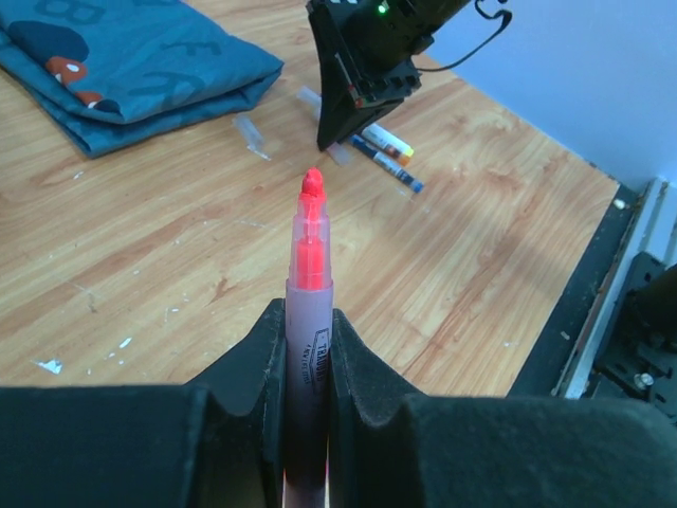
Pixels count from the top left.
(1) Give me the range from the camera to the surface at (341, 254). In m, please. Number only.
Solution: 0.381
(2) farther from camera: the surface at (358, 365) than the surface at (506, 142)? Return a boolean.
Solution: false
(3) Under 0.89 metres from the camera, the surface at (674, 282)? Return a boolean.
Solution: true
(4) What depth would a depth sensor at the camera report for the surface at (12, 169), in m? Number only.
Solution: 0.326
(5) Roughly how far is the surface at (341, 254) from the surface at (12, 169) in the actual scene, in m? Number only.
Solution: 0.261
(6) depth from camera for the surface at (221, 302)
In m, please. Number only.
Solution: 0.317
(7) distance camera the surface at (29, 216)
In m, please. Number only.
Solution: 0.308
